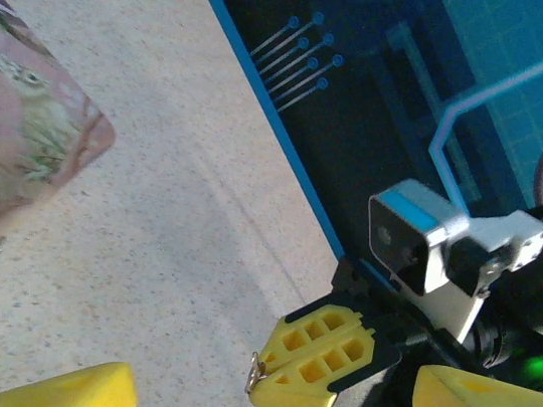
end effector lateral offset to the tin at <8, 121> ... 6 inches to the left.
